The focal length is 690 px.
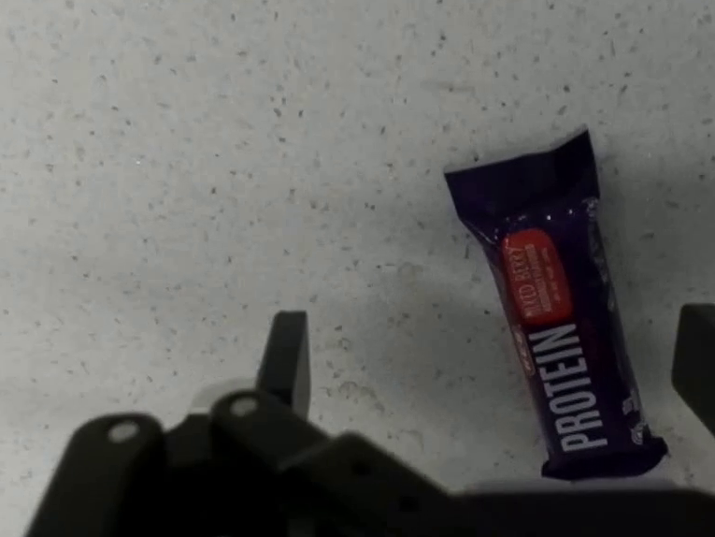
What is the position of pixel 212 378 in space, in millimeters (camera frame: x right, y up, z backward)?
(-60, -46, -285)

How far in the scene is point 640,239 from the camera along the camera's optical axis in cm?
23.9

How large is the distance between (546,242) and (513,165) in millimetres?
28

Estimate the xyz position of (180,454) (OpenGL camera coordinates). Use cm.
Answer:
(-2.9, -3.1, -11.3)

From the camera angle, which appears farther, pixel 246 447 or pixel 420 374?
pixel 420 374

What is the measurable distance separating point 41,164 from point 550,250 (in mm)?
188

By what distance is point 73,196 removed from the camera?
0.26m

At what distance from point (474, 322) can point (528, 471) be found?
0.238 ft

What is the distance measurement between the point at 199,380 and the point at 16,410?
8.9 centimetres

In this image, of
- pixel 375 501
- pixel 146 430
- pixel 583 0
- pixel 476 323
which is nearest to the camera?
pixel 375 501

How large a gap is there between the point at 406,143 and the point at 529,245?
5.5cm

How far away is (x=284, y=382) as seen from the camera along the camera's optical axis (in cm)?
12.8

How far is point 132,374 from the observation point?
289mm

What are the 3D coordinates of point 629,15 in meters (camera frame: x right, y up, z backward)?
(0.085, 0.079, -0.213)

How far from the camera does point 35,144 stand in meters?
0.26

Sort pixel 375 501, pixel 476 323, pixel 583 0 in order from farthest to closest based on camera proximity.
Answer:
pixel 476 323, pixel 583 0, pixel 375 501

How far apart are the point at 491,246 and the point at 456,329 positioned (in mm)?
41

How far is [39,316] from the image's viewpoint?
0.28 meters

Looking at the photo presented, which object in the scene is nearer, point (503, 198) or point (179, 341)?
point (503, 198)

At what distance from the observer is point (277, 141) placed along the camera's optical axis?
0.796 ft

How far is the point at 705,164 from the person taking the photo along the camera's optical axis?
0.745ft

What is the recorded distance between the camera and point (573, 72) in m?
0.22
